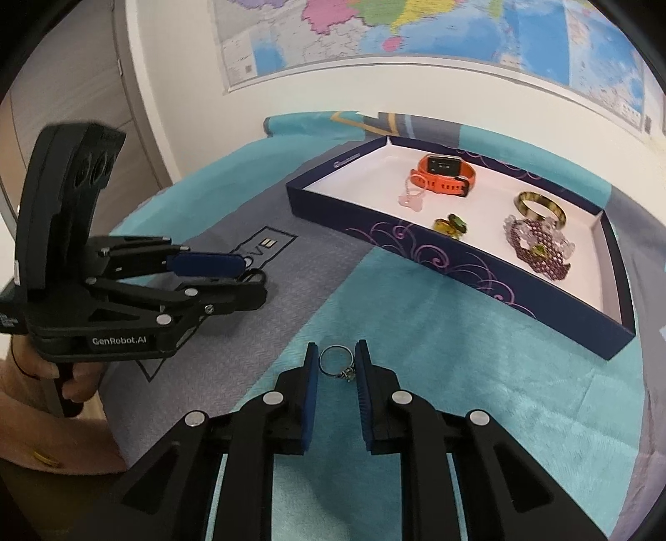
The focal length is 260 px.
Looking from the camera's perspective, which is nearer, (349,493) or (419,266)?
(349,493)

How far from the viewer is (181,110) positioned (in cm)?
70.0

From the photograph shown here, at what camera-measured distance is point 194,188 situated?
13.13 inches

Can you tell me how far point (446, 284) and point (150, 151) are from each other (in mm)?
1440

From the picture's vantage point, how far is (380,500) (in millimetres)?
80

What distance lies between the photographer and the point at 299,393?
0.268 feet

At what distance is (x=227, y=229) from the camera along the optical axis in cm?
23.3

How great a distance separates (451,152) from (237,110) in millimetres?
612

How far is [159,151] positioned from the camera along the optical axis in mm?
950

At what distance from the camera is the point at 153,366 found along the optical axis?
0.14m

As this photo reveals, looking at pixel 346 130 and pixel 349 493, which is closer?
pixel 349 493

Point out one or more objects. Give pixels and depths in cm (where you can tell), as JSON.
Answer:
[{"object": "thin silver ring", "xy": [336, 361]}, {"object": "bedspread", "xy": [458, 395], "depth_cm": 10.7}]

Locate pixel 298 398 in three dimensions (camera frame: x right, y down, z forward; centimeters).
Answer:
(-1.2, 3.7, 7.9)

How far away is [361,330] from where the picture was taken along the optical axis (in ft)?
0.47

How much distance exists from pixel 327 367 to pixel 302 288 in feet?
0.20

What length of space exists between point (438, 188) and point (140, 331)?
0.26 metres

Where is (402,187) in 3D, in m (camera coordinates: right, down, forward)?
(0.069, -0.102, 0.242)

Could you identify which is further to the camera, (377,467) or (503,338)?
(503,338)
